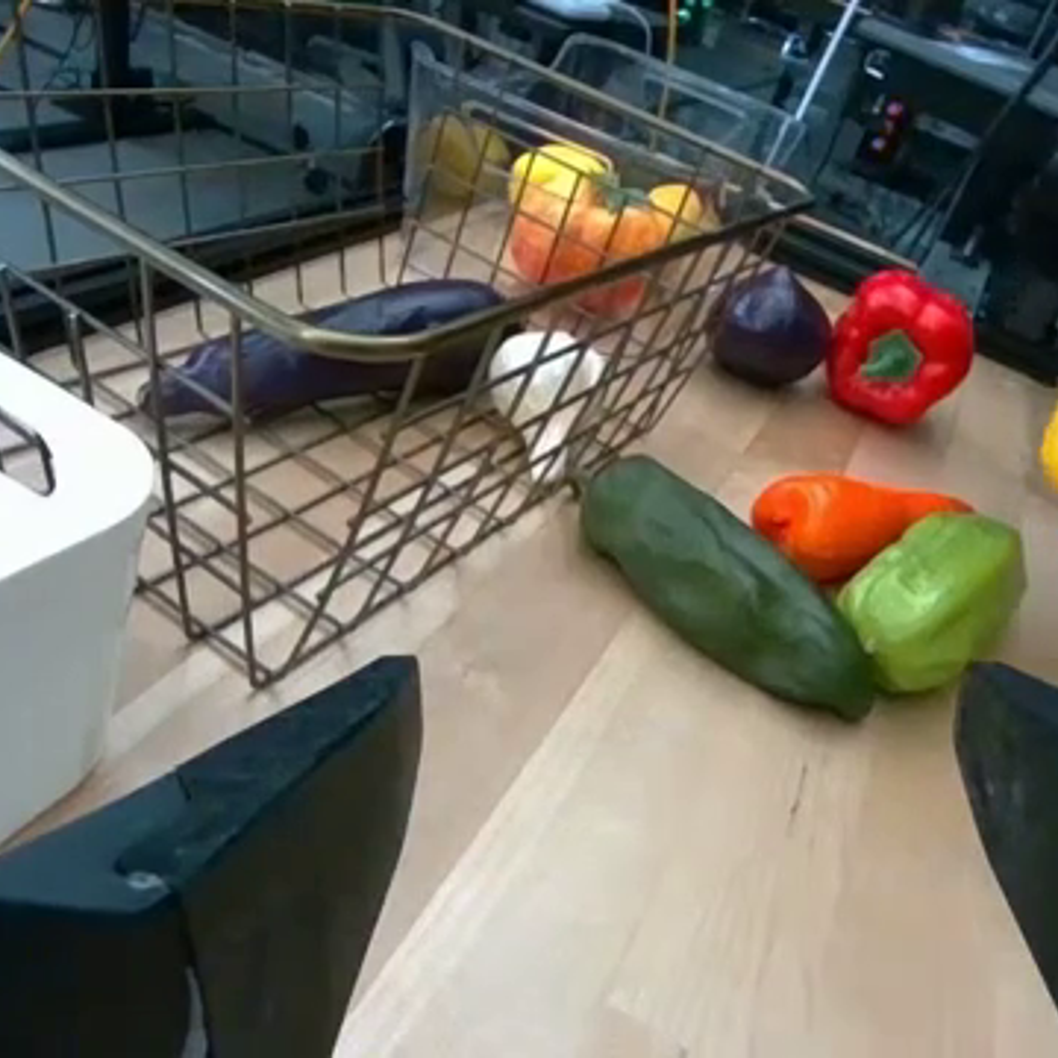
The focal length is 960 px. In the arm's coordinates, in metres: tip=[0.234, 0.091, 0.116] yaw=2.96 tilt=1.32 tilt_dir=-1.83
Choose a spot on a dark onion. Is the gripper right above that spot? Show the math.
Dark onion: pixel (771, 327)
Spot straight below the gripper: below the picture
Gap right in the picture: about 0.105 m
Gap up in the picture: about 0.392 m
Picture right, in the arm's axes = (cos(yaw), sin(yaw)) = (cos(2.96), sin(2.96)) = (-0.984, 0.181)
Picture up, in the arm's axes = (-sin(yaw), cos(yaw)) = (-0.181, -0.984)
Move = gap right * picture right + gap up * picture up = 0.105 * (-0.984, 0.181) + 0.392 * (-0.181, -0.984) = (-0.174, -0.367) m
Target = tip + move = (0.234, 0.091) + (-0.174, -0.367) = (0.060, -0.276) m
Length of the move = sqrt((-0.174)^2 + (-0.367)^2) = 0.406 m
Lined up (within 0.02 m)? 0.406 >= 0.02, so no
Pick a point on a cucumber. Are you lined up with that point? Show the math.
Cucumber: pixel (730, 583)
Spot straight below the gripper: below the picture
Gap right in the picture: about 0.064 m
Gap up in the picture: about 0.181 m
Picture right, in the arm's axes = (cos(yaw), sin(yaw)) = (cos(2.96), sin(2.96)) = (-0.984, 0.181)
Picture up, in the arm's axes = (-sin(yaw), cos(yaw)) = (-0.181, -0.984)
Move = gap right * picture right + gap up * picture up = 0.064 * (-0.984, 0.181) + 0.181 * (-0.181, -0.984) = (-0.096, -0.167) m
Target = tip + move = (0.234, 0.091) + (-0.096, -0.167) = (0.138, -0.076) m
Length of the move = sqrt((-0.096)^2 + (-0.167)^2) = 0.193 m
Lined up (within 0.02 m)? 0.193 >= 0.02, so no
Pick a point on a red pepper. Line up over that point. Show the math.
Red pepper: pixel (906, 342)
Spot straight below the gripper: below the picture
Gap right in the picture: about 0.177 m
Gap up in the picture: about 0.394 m
Picture right, in the arm's axes = (cos(yaw), sin(yaw)) = (cos(2.96), sin(2.96)) = (-0.984, 0.181)
Picture up, in the arm's axes = (-sin(yaw), cos(yaw)) = (-0.181, -0.984)
Move = gap right * picture right + gap up * picture up = 0.177 * (-0.984, 0.181) + 0.394 * (-0.181, -0.984) = (-0.245, -0.356) m
Target = tip + move = (0.234, 0.091) + (-0.245, -0.356) = (-0.011, -0.265) m
Length of the move = sqrt((-0.245)^2 + (-0.356)^2) = 0.432 m
Lined up before moving (within 0.02 m)? 0.432 >= 0.02, so no
